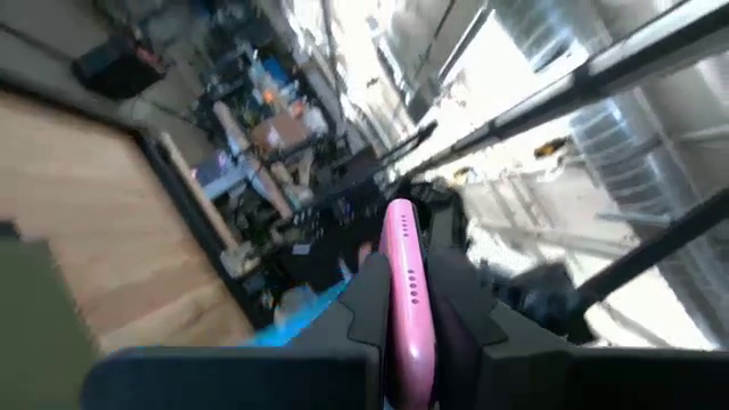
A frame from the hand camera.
**Question:** Could you estimate how far the slim pink phone located at 401,298 is from the camera?
**Answer:** 9 centimetres, roughly.

**Question:** Depth to the point at 453,223, please.
**Answer:** Around 48 centimetres.

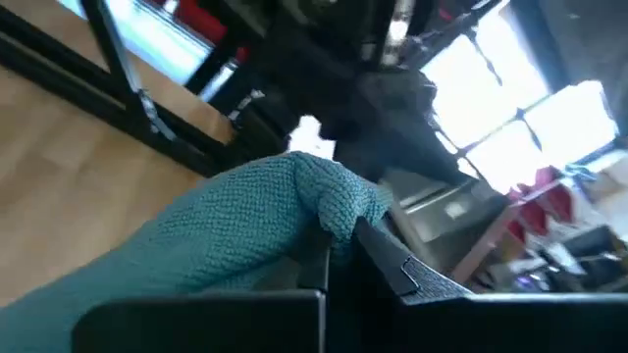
**Question:** Could you estimate how far the point at 306,83 is from the camera?
**Answer:** 25 centimetres, roughly.

**Question:** Depth to the microfiber cloth located at 245,226, please.
**Answer:** Around 9 centimetres.

